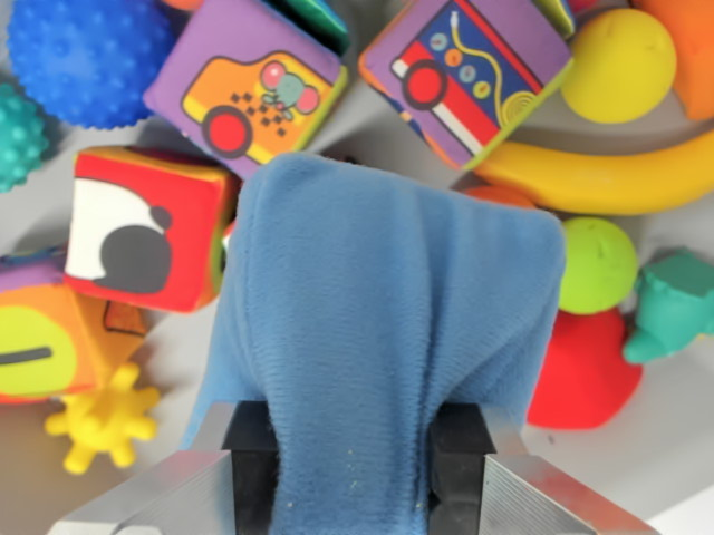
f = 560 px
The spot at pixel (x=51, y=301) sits 32.7 cm from the camera.
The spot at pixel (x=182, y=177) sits 29.7 cm from the camera.
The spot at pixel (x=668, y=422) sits 38.7 cm from the camera.
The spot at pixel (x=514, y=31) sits 27.8 cm from the camera.
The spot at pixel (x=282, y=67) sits 27.7 cm from the camera.
